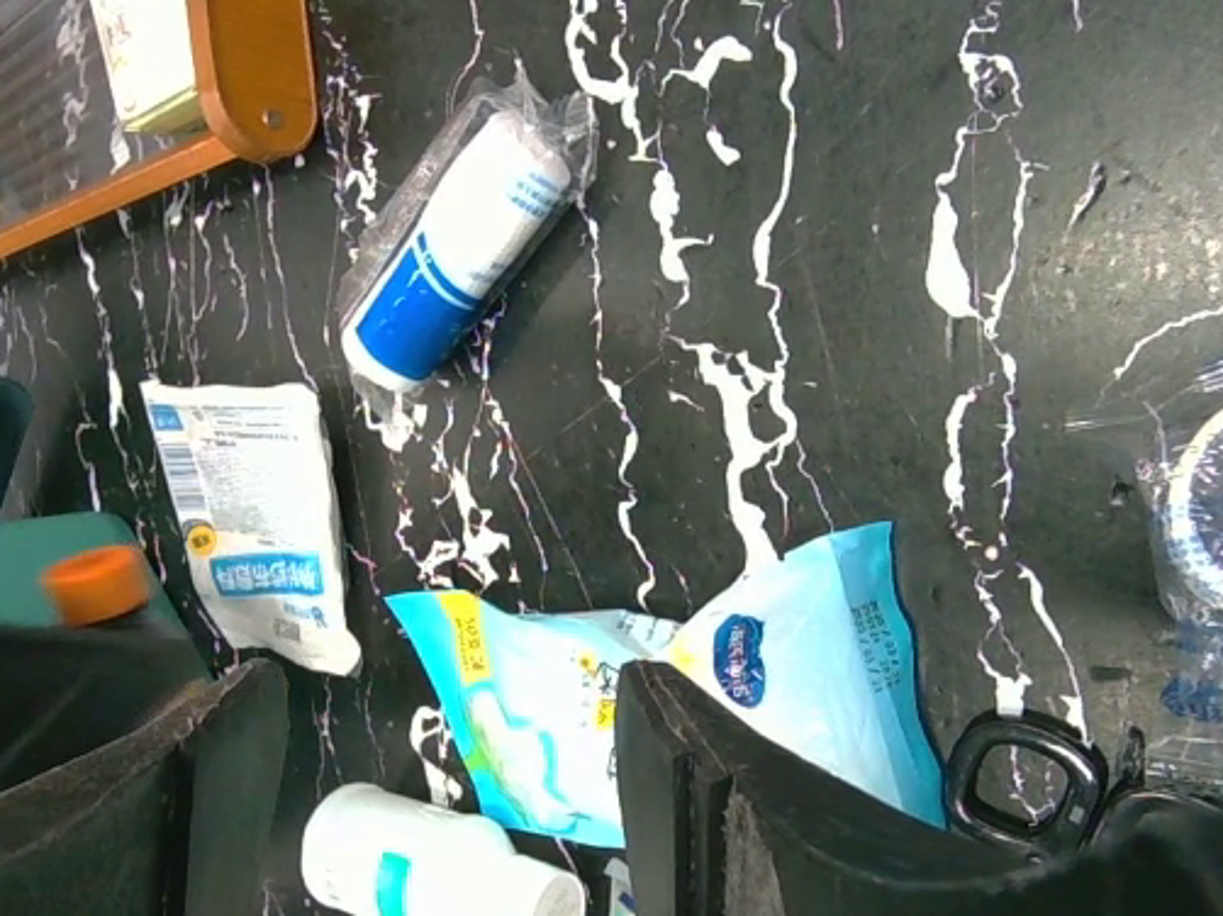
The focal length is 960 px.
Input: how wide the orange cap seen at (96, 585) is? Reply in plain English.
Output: The orange cap seen at (96, 585) measures 1.1 in across.
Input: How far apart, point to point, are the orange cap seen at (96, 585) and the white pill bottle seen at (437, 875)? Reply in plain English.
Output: Measured in 3D, the distance from the orange cap seen at (96, 585) to the white pill bottle seen at (437, 875) is 5.3 in.
